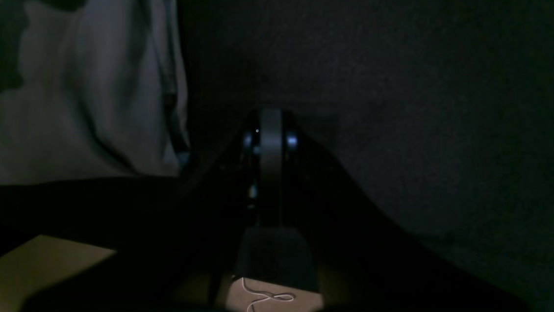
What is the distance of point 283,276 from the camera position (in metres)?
0.183

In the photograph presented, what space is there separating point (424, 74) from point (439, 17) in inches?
0.99

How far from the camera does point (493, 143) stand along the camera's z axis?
5.25 inches

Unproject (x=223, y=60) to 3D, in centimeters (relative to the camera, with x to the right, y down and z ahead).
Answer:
(-2.9, -5.1, 14.3)

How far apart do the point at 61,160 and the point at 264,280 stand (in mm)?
153

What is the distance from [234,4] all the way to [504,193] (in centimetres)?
17.0

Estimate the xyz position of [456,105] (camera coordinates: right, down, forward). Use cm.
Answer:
(8.7, -2.5, 13.1)

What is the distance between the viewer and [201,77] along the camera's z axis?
148mm

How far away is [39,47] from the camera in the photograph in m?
0.148

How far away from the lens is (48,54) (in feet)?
0.486

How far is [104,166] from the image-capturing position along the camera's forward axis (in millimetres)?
165

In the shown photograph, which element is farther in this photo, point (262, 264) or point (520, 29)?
point (262, 264)

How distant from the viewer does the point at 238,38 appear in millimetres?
138

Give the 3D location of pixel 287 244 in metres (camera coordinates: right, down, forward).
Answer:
(0.006, 0.056, 0.172)

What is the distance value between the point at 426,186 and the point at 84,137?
196 millimetres

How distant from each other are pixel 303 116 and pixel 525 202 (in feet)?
0.407

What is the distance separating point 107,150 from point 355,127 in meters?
0.144

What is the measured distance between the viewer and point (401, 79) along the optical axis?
5.17 inches

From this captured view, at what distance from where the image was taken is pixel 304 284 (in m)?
0.182
